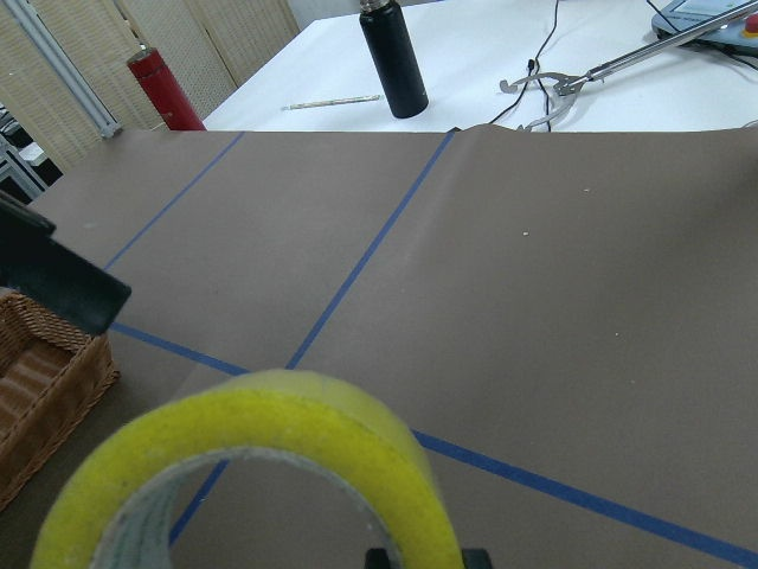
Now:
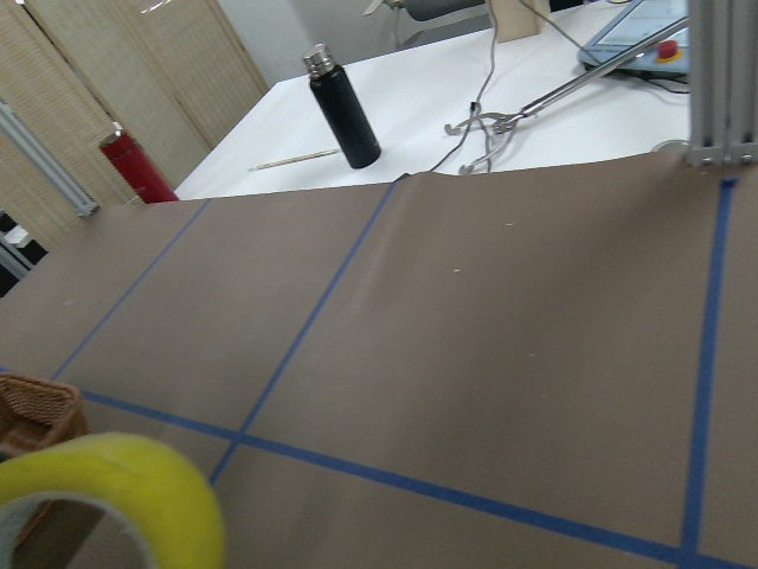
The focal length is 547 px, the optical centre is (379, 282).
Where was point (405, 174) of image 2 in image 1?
[456, 128]
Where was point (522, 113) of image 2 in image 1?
[589, 76]
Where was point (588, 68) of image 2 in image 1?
[662, 35]
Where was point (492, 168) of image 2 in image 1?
[553, 131]
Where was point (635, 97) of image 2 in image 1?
[715, 72]
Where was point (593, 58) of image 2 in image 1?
[671, 25]
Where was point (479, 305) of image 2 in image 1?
[549, 272]
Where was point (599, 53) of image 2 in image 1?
[677, 21]
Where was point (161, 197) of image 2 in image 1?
[189, 125]
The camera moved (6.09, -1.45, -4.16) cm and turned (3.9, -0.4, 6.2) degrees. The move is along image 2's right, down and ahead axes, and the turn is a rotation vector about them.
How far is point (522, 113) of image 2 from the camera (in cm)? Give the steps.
In image 1: (589, 76)
Lens distortion: small
With the camera's turn undone = (589, 76) rotated by (-3.9, 0.4, -6.2) degrees = (567, 96)
Shift in x = 567 - 522 = 45 px
Pixels from centre = 567 - 379 = 188 px
Depth = (focal length * move right - pixels from centre * move ahead) / shift = (547 * 6.09 - 188 * (-4.16)) / 45 = (3331.23 - (-782.08)) / 45 = 4113.31 / 45 = 91.4 cm
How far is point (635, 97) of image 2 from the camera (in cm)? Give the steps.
In image 1: (715, 72)
Lens distortion: small
With the camera's turn undone = (715, 72) rotated by (-3.9, 0.4, -6.2) degrees = (689, 79)
Shift in x = 689 - 635 = 54 px
Pixels from centre = 689 - 379 = 310 px
Depth = (focal length * move right - pixels from centre * move ahead) / shift = (547 * 6.09 - 310 * (-4.16)) / 54 = (3331.23 - (-1289.6)) / 54 = 4620.83 / 54 = 85.6 cm
